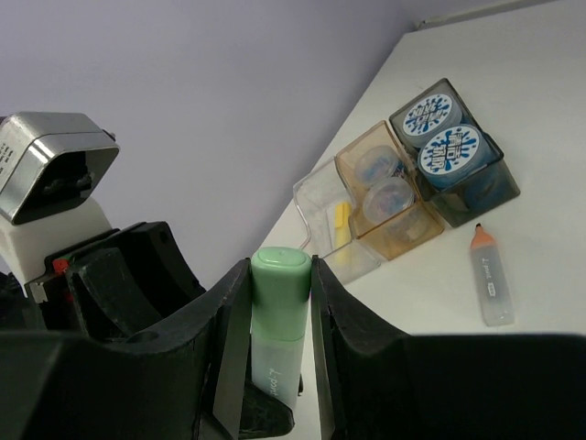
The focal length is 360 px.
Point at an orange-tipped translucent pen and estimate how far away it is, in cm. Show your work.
Pixel: (488, 275)
Opposite edges: (475, 278), (503, 272)
Span in the image = sqrt((503 - 475)**2 + (278 - 272)**2) = 29 px
Actual span ~ 2.4 cm
Distance = focal length * actual span / span in the image = 360 * 2.4 / 29 = 29.8 cm
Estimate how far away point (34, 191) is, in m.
0.145
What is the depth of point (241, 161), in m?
0.613
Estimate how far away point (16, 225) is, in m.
0.148
